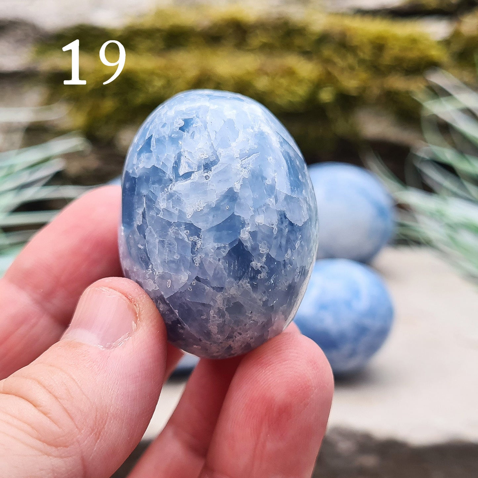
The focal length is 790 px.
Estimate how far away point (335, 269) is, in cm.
23.0
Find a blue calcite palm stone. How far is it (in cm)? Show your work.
Position in the image: (219, 222)
Edges: (201, 90), (232, 355)
Span in the image = √((232 - 201)² + (355 - 90)²) = 267 px
True span ≈ 5.4 cm
Depth = focal length × true span / span in the image = 790 × 5.4 / 267 = 16.0 cm
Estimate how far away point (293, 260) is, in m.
0.16
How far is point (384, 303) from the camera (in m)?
0.22
